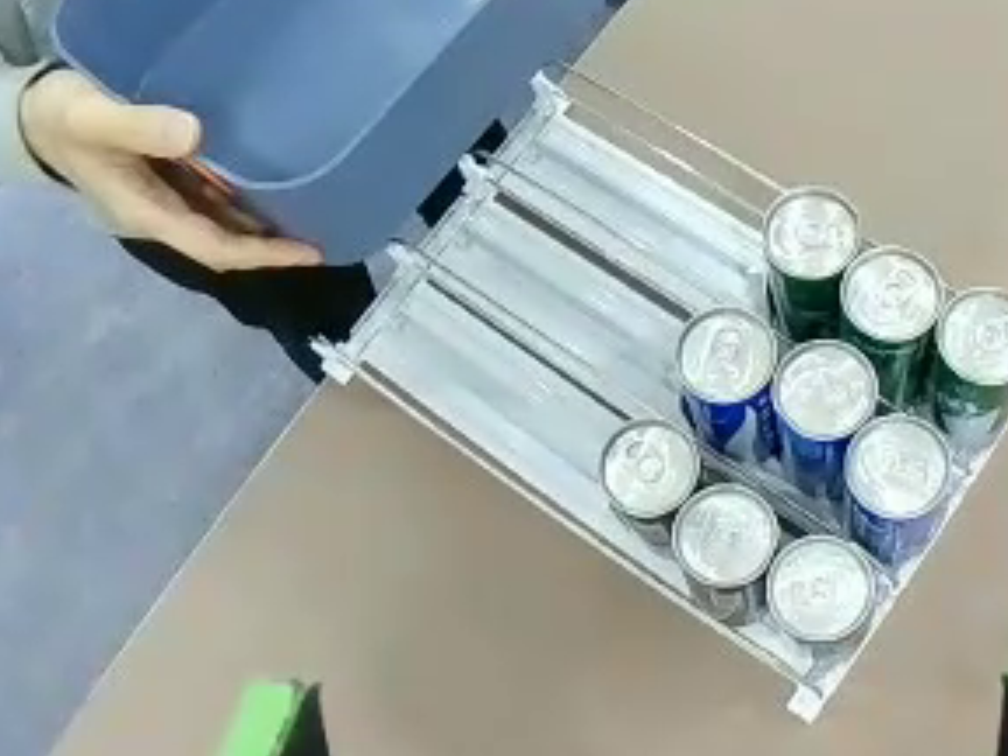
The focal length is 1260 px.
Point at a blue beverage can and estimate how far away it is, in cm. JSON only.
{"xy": [726, 348], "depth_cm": 62.5}
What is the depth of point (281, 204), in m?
0.522
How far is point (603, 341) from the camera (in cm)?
77.8
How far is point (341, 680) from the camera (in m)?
0.724
